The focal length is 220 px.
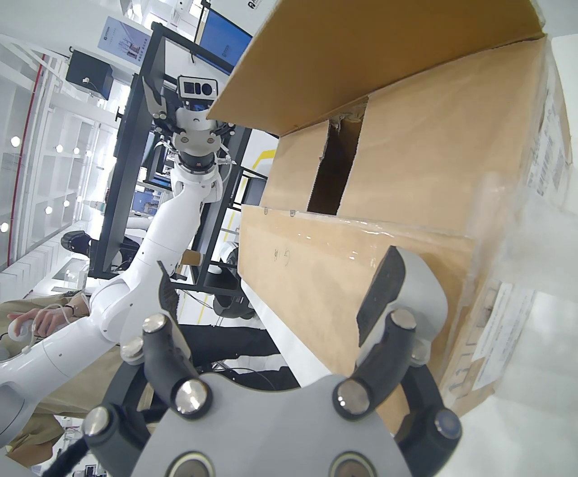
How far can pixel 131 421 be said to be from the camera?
0.208ft

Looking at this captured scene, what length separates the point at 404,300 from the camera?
78mm

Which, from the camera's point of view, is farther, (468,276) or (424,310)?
(468,276)

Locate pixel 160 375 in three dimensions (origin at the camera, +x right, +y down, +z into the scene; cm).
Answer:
(-3.6, 4.0, 6.4)

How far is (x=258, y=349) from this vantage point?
1.00m

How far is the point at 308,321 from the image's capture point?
183 millimetres

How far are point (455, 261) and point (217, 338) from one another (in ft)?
3.21

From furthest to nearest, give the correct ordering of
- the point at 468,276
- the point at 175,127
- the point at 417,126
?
the point at 175,127
the point at 417,126
the point at 468,276

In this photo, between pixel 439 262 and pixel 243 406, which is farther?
pixel 439 262

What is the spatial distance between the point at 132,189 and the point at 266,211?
0.82 m

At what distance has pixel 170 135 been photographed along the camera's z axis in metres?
0.32

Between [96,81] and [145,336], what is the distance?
4275 mm

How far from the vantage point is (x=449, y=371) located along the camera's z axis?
0.11 metres

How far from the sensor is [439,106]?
0.451 ft

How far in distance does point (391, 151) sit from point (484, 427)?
10.71 inches

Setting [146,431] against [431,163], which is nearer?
[146,431]

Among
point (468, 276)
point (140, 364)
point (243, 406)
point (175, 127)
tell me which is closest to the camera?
point (243, 406)

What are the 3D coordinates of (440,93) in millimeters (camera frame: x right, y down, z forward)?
(109, -101, 138)

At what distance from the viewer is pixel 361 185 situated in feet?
0.60

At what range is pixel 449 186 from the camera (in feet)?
0.41

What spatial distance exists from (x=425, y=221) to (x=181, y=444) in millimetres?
153

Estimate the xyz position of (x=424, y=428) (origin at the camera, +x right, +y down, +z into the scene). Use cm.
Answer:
(4.2, 5.4, 6.0)

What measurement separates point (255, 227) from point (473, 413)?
0.33 m
